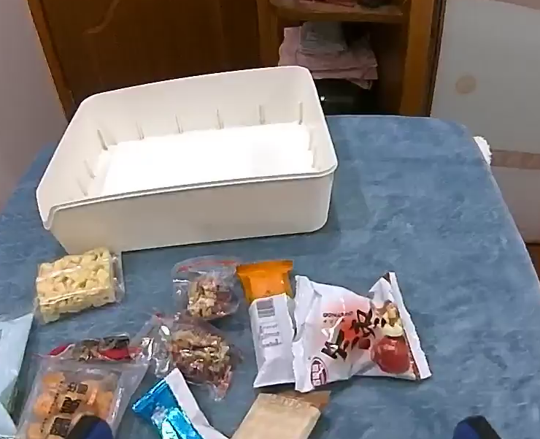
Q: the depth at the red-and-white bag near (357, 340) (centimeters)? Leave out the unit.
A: 32.7
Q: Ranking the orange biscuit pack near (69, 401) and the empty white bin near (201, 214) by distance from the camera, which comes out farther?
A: empty white bin
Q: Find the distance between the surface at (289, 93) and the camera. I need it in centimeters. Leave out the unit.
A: 60.5
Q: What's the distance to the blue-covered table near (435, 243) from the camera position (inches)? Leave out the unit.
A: 17.8
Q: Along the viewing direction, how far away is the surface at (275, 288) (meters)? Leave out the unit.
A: 0.397
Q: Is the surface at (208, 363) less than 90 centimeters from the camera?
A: Yes.
